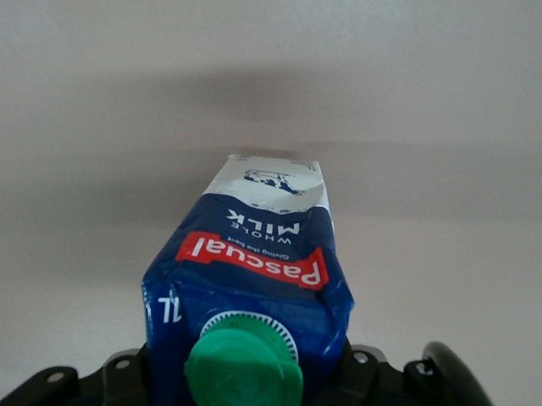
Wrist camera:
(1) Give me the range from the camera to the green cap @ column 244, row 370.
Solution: 0.094 m
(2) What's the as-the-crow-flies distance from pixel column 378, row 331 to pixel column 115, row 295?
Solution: 0.351 m
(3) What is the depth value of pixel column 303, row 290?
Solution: 0.106 m
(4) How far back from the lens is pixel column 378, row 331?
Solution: 0.430 m
